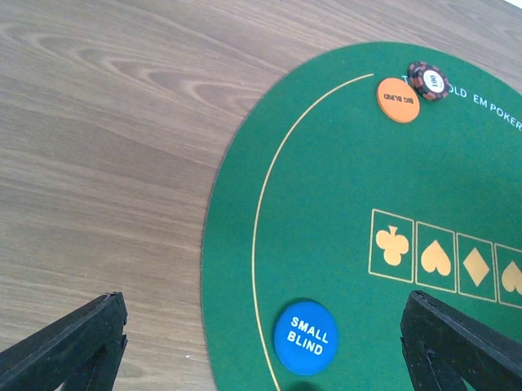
If a person has spotted the orange disc at (397, 99), is looking leftward in the picture the right advice for finding the blue disc at (305, 330)?
Yes.

Would 'it's to the left of the blue disc at (305, 330)' be a correct hint for locating the orange disc at (397, 99) in this photo?
No.

Suppose the wrist-camera picture is spun 180 degrees. Of the orange disc at (397, 99) or the blue disc at (305, 330), which ends up closer to the image's top?
The blue disc.

